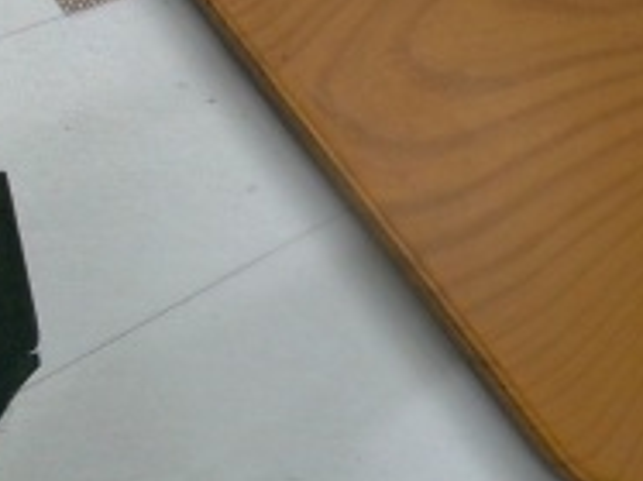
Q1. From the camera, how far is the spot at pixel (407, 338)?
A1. 18.4 centimetres

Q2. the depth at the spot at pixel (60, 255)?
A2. 17.9 centimetres

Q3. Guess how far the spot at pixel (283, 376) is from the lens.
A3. 17.4 centimetres

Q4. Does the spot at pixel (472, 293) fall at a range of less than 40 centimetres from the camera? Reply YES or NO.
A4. YES

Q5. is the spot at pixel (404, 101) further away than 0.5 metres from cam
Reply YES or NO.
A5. NO

